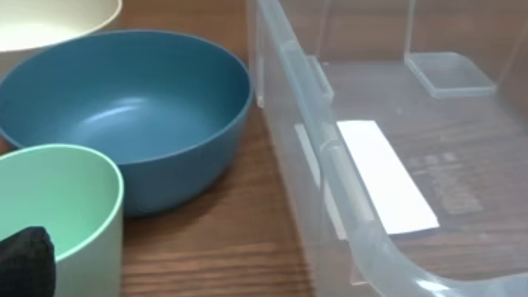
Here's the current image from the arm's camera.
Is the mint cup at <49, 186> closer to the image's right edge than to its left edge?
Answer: No
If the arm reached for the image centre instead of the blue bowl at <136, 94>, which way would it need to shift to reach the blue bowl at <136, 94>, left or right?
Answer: Left
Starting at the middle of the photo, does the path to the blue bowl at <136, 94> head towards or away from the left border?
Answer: Towards
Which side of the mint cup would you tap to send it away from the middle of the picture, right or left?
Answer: Right
